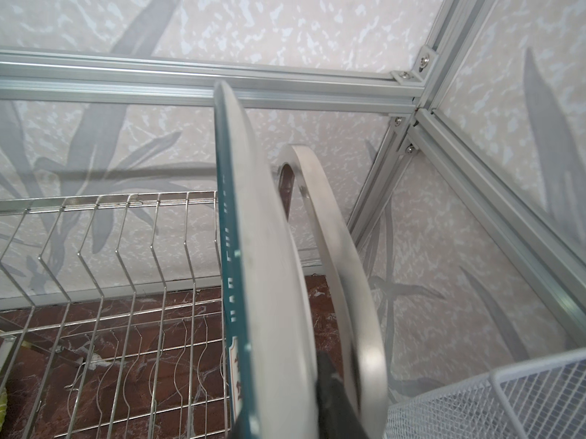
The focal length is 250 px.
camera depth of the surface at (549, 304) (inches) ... 7
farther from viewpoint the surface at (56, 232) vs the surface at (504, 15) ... surface at (56, 232)
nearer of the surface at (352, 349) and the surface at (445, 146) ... surface at (352, 349)
